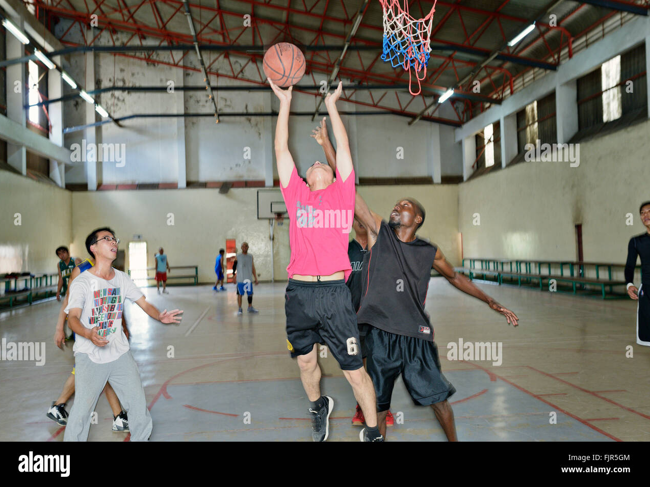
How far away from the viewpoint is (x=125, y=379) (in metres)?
3.11

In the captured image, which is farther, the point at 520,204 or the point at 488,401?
the point at 520,204

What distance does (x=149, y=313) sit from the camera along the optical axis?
10.8 ft

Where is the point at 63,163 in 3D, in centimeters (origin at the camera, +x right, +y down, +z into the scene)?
(-1187, -362, 2148)

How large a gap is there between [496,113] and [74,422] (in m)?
20.3

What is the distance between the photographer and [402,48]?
24.5ft

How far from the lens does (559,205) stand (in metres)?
15.7

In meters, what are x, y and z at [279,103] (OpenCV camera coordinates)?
(-2.29, -6.97, 23.59)

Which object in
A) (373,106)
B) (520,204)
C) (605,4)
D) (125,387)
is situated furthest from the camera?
(373,106)

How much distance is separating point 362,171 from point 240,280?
13548mm

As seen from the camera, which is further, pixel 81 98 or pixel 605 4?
pixel 81 98

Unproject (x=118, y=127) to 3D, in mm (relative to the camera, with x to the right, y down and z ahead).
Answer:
(-9808, -5535, 22484)

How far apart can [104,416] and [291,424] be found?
5.71 ft

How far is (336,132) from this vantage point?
315 cm

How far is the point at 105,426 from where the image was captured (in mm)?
3974

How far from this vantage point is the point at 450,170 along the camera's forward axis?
80.0 ft

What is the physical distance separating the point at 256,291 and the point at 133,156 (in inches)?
396

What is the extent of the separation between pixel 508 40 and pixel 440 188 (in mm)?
10707

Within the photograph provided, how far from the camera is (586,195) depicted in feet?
47.1

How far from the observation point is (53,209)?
65.0ft

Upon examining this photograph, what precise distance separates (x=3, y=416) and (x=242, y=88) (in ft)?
58.1

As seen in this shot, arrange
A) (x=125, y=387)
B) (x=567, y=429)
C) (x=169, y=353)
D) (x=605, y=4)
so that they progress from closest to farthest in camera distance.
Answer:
(x=125, y=387), (x=567, y=429), (x=169, y=353), (x=605, y=4)

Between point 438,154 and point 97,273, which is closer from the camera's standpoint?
point 97,273
